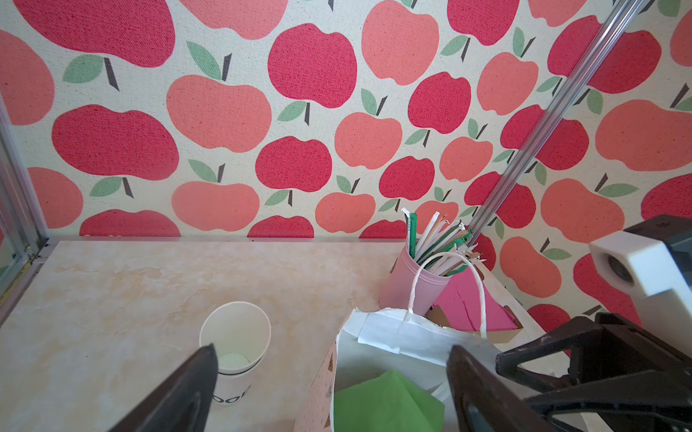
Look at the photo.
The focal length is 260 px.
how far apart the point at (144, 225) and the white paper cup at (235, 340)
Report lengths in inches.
It comes to 13.2 inches.
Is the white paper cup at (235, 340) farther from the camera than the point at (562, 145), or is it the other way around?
I'd go with the point at (562, 145).
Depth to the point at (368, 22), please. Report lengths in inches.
Maybe 18.9 inches.
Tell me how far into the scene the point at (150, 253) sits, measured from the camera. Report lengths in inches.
Roughly 20.5 inches.
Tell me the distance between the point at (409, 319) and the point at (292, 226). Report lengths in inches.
Looks like 19.4 inches.
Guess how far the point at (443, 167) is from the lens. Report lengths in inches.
29.9 inches from the camera.
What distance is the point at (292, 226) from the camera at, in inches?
Maybe 26.3 inches.
